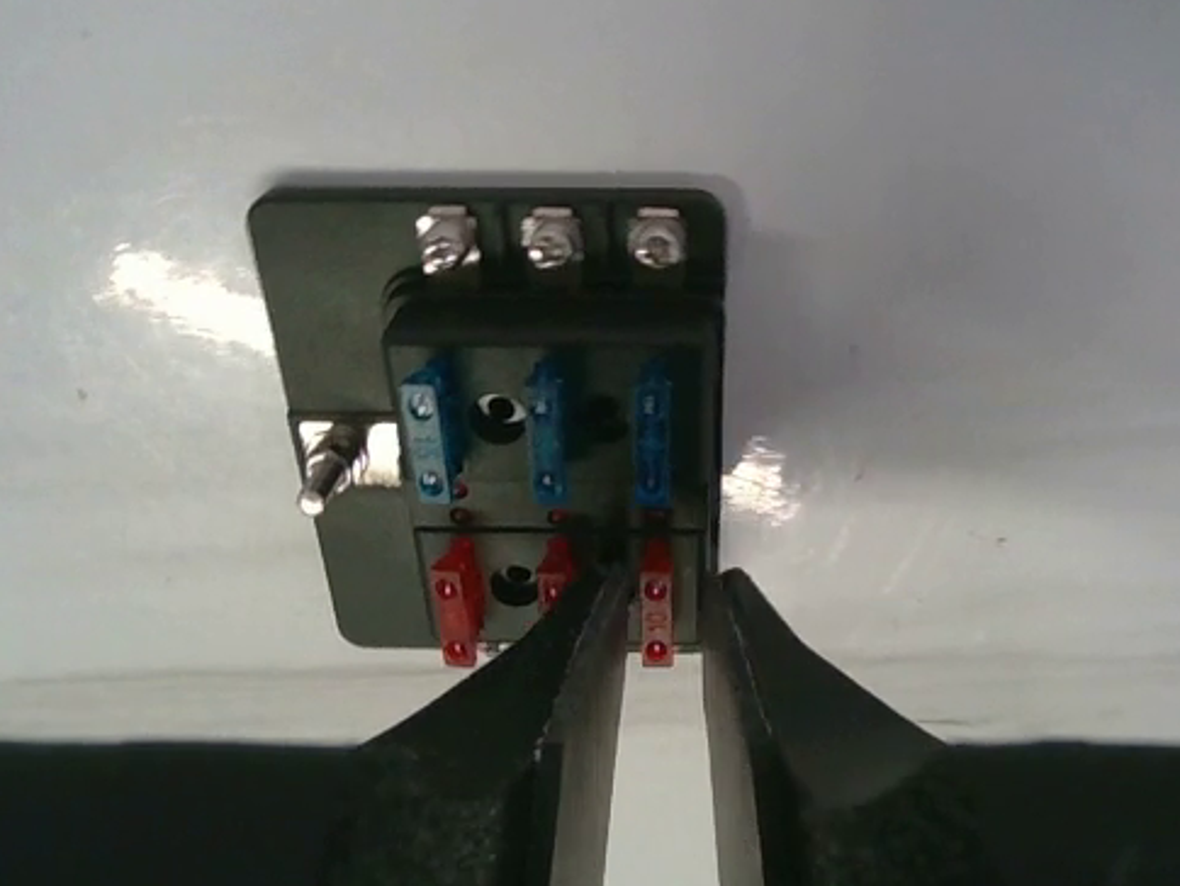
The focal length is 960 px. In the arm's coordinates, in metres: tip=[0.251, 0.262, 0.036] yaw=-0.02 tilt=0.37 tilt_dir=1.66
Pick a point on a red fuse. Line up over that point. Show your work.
Red fuse: at (456, 575)
Spot straight below the gripper: (644, 587)
Error right in the image ≈ -0.028 m
Error up in the image ≈ 0.003 m
Image right, in the arm's axes = (cos(yaw), sin(yaw)) = (cos(-0.02), sin(-0.02)) = (1.000, -0.020)
Image up, in the arm's axes = (-sin(yaw), cos(yaw)) = (0.020, 1.000)
Move = error right × image right + error up × image up = -0.028 × (1.000, -0.020) + 0.003 × (0.020, 1.000) = (-0.028, 0.004) m
Goal = tip + move = (0.251, 0.262) + (-0.028, 0.004) = (0.223, 0.266) m
Length of the move = √((-0.028)² + 0.004²) = 0.028 m
Already lined up (within 0.02 m)? 0.028 ≥ 0.02, so no
